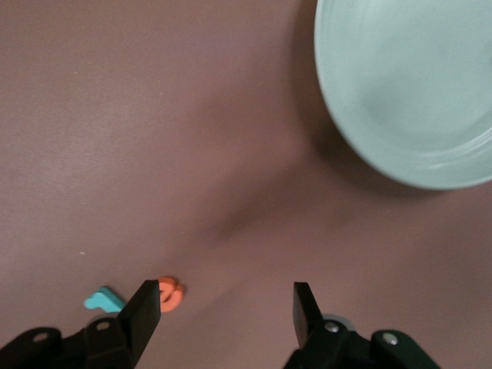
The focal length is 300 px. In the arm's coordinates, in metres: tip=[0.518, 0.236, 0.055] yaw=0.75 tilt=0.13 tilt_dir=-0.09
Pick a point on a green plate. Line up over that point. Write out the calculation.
Green plate: at (403, 65)
Going straight down, the gripper lands at: (225, 248)
Offset right in the picture ≈ 0.124 m
Offset up in the picture ≈ 0.129 m
Picture right, in the arm's axes = (cos(yaw), sin(yaw)) = (cos(0.75), sin(0.75)) = (0.732, 0.682)
Picture up, in the arm's axes = (-sin(yaw), cos(yaw)) = (-0.682, 0.732)
Move = offset right × picture right + offset up × picture up = 0.124 × (0.732, 0.682) + 0.129 × (-0.682, 0.732) = (0.003, 0.179) m
Goal = tip + move = (0.518, 0.236) + (0.003, 0.179) = (0.521, 0.415) m
Distance to move = √(0.003² + 0.179²) = 0.179 m
Lined up before the move (within 0.02 m)? 0.179 ≥ 0.02, so no
